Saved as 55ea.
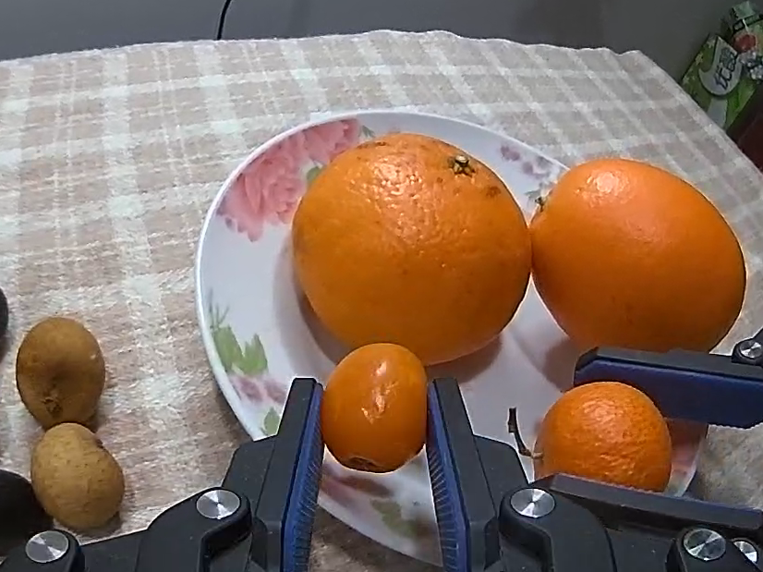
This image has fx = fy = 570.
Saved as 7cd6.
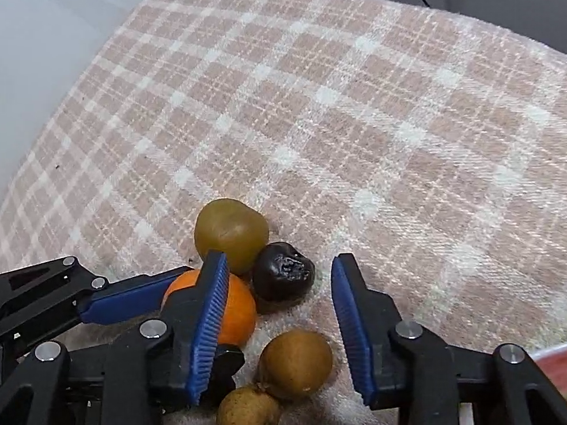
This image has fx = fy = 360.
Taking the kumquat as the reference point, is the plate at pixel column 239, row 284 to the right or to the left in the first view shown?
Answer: left
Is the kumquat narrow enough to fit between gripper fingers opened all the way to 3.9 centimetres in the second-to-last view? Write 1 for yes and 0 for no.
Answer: 1
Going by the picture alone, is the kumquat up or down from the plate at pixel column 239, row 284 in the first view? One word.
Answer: down
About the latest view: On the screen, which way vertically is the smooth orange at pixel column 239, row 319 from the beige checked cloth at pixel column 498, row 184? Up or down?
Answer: down
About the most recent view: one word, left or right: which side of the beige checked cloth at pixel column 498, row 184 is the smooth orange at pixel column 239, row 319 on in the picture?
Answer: left
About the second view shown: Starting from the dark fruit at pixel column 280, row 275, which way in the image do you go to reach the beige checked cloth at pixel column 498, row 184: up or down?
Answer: up
